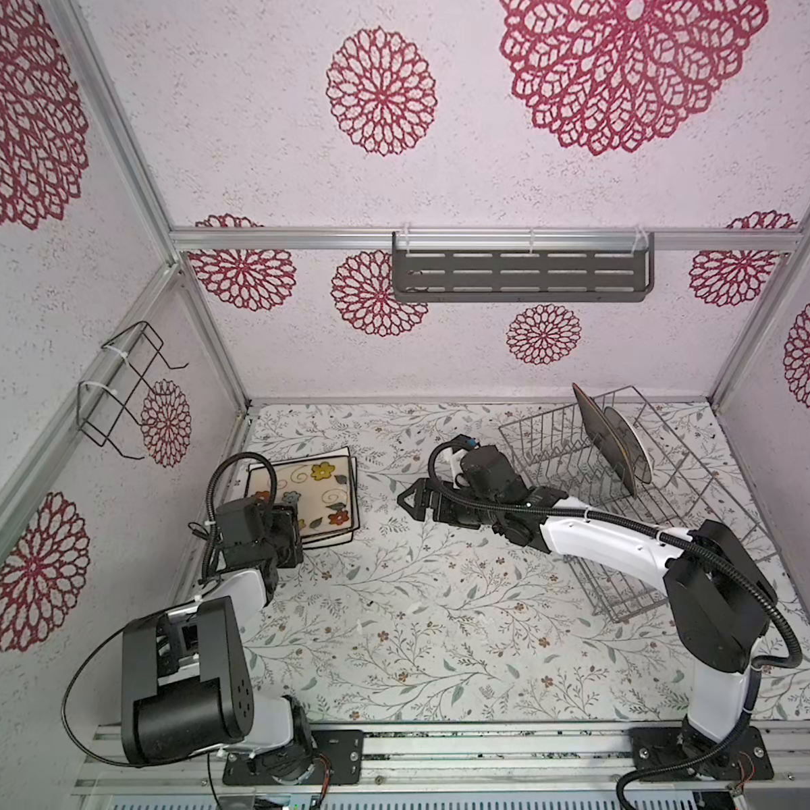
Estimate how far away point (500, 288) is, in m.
0.95
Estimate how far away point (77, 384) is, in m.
0.73
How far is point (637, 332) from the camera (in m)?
1.14
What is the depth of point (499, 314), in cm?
110.2
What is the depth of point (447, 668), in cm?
84.5
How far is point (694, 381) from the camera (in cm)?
124.8
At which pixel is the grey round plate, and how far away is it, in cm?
(632, 443), 93.5 cm
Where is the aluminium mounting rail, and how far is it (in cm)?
(676, 754), 75.5 cm
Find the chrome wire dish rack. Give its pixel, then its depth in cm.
(611, 451), 106.2 cm
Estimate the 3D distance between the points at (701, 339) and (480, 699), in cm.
90.5
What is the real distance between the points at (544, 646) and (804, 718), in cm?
42.1
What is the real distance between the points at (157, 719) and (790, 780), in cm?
84.9
